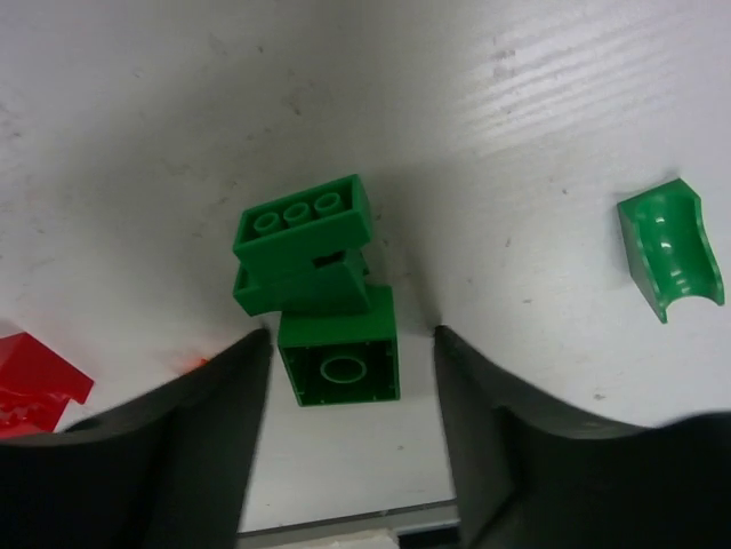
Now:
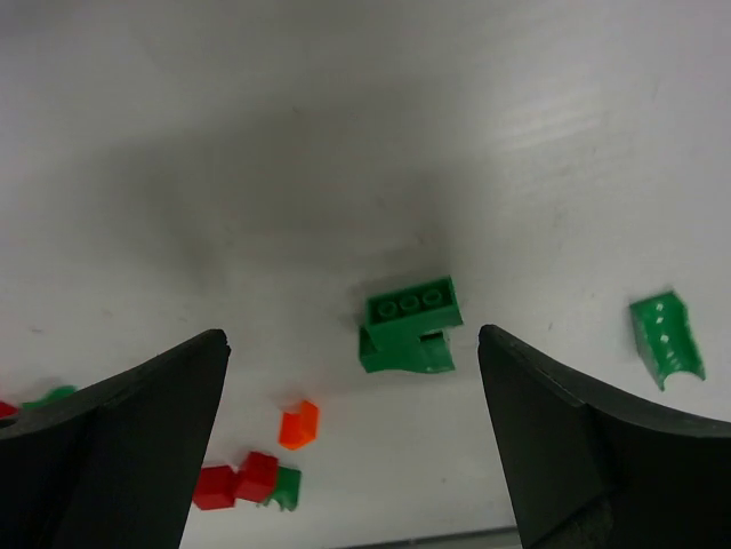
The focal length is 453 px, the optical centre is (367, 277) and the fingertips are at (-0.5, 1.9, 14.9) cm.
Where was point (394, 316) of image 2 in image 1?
[274, 230]
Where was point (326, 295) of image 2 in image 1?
[180, 207]
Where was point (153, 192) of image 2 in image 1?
out of view
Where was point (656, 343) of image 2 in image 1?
[654, 256]
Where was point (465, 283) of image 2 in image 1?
[378, 179]
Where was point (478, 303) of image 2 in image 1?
[397, 210]
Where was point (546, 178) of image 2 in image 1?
out of view
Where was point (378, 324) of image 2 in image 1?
[252, 242]
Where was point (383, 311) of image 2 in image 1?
[260, 225]
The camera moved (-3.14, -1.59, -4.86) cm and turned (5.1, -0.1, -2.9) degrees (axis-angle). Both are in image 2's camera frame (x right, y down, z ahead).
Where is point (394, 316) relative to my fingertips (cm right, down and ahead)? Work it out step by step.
In image 1: (274, 230)
Lens distortion: small
Without the rotation = (274, 230) rotated by (-5.1, 0.1, 2.9) degrees = (277, 266)
Shift in x = 277 - 394 = -117 px
Pixels from centre = 277 - 367 = -90 px
Depth = (focal length * move right - pixels from centre * move ahead) / shift = (453 * (-3.14) - (-90) * (-4.86)) / (-117) = (-1422.42 - 437.4) / (-117) = -1859.82 / (-117) = 15.9 cm
Right of the camera = (x - centre x) * depth / focal length = (394 - 367) * 15.9 / 453 = 0.9 cm
Down from the camera = (y - centre y) * depth / focal length = (316 - 277) * 15.9 / 453 = 1.4 cm
Offset = (right, down, depth) - fingertips = (0.9, 1.4, 15.9) - (-0.5, 1.9, 14.9) = (1.4, -0.5, 1.0) cm
Is that point where the fingertips would close? maybe
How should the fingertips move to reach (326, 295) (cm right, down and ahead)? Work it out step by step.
In image 1: (180, 207)
Lens distortion: small
Without the rotation = (180, 207) rotated by (-5.1, 0.1, 2.9) degrees = (186, 239)
Shift in x = 186 - 326 = -140 px
Pixels from centre = 186 - 367 = -181 px
Depth = (focal length * move right - pixels from centre * move ahead) / shift = (453 * (-3.14) - (-181) * (-4.86)) / (-140) = (-1422.42 - 879.66) / (-140) = -2302.08 / (-140) = 16.4 cm
Right of the camera = (x - centre x) * depth / focal length = (326 - 367) * 16.4 / 453 = -1.5 cm
Down from the camera = (y - centre y) * depth / focal length = (295 - 277) * 16.4 / 453 = 0.7 cm
Offset = (right, down, depth) - fingertips = (-1.5, 0.7, 16.4) - (-0.5, 1.9, 14.9) = (-1.0, -1.2, 1.5) cm
Is that point where the fingertips would close? no
